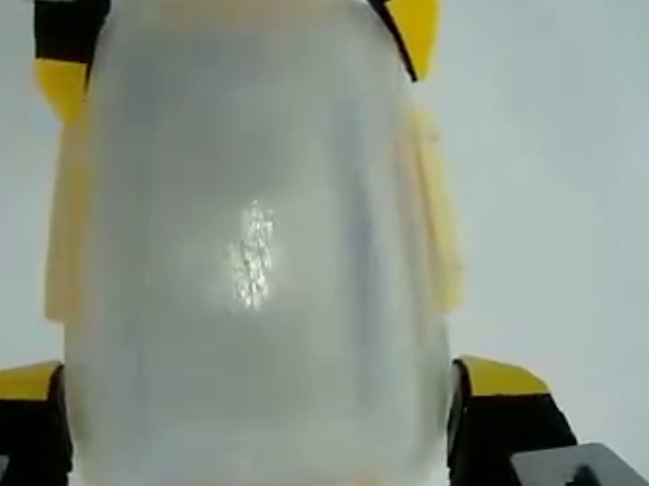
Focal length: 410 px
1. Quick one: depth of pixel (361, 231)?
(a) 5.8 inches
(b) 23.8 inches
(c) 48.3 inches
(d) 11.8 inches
(a) 5.8 inches
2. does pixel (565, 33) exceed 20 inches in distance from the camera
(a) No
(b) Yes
(a) No
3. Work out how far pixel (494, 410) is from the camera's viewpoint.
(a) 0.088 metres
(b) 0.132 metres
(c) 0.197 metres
(a) 0.088 metres
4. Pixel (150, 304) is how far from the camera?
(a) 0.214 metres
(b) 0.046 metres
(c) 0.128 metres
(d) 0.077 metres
(c) 0.128 metres
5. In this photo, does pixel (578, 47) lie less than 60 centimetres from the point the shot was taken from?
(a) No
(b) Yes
(b) Yes
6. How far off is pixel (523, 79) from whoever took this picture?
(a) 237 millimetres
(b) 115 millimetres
(a) 237 millimetres
